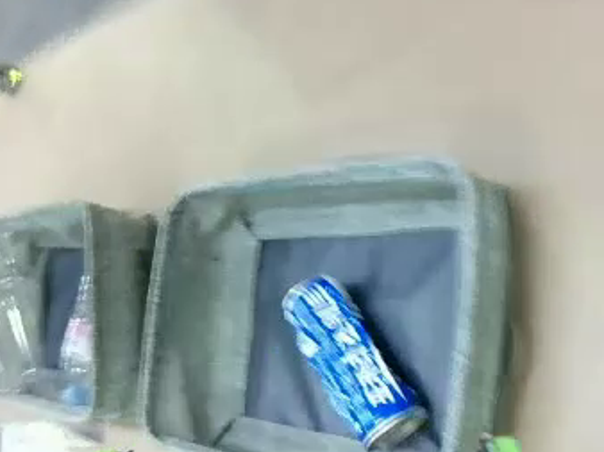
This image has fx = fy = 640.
### Width of the blue can please.
A. 0.017 metres
B. 0.010 metres
C. 0.028 metres
D. 0.047 metres
D

### How long is the blue can in actual size?
A. 0.138 metres
B. 0.271 metres
A

### At what distance from the camera does the blue can appear?
A. 0.224 metres
B. 0.798 metres
C. 0.423 metres
D. 0.119 metres
C

